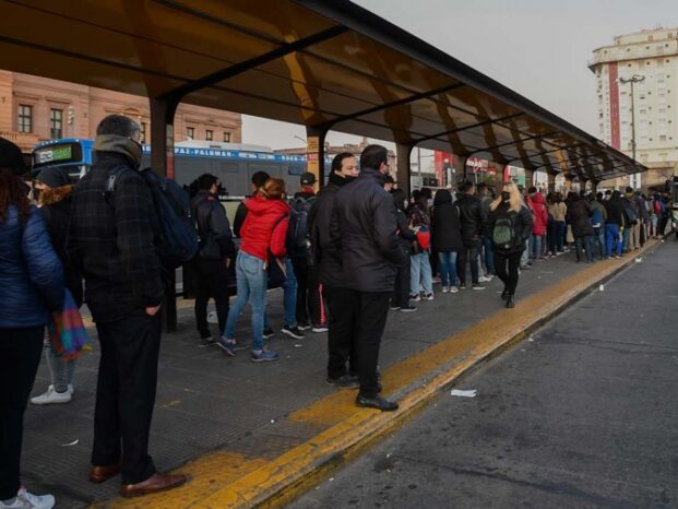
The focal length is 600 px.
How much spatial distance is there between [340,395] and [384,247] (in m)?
1.26

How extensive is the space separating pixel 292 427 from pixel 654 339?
4.98m

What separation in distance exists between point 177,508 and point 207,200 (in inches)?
155

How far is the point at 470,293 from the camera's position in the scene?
9.94m

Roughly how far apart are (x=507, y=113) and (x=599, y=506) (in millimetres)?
8683

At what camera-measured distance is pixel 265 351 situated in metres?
5.85

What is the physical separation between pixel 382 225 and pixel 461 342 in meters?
2.58

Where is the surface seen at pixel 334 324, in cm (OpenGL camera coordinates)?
(-4, -58, -491)

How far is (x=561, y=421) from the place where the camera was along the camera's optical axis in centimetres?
440

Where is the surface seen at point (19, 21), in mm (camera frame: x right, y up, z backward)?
(-2683, 1955, -5061)

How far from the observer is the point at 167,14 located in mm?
5157

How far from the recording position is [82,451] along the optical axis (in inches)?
145

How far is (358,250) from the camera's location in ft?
14.5

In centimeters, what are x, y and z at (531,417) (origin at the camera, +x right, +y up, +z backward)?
(144, -123, -448)

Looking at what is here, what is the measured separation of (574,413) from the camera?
14.9ft

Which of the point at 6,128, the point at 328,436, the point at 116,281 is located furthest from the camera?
the point at 6,128

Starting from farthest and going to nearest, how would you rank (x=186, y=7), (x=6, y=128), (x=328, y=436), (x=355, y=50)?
1. (x=6, y=128)
2. (x=355, y=50)
3. (x=186, y=7)
4. (x=328, y=436)

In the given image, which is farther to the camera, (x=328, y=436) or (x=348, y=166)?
(x=348, y=166)

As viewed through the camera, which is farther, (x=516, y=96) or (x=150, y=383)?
(x=516, y=96)

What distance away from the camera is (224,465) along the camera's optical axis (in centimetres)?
344

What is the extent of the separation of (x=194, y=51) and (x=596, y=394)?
491cm

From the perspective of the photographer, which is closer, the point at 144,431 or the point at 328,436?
the point at 144,431

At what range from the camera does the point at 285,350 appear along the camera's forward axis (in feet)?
20.5
